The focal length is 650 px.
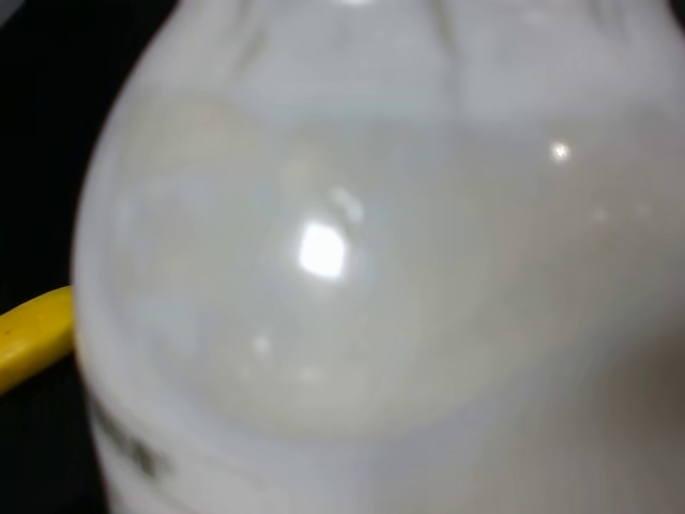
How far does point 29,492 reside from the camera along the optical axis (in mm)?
318

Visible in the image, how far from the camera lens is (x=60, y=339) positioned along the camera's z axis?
339 mm

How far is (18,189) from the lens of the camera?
409 mm

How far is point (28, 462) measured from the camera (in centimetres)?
32.6

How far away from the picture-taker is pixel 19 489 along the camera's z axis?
12.57 inches

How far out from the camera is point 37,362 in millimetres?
337

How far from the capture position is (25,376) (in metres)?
0.338

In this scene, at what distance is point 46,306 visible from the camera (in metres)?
0.343

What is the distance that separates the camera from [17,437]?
33.3 centimetres
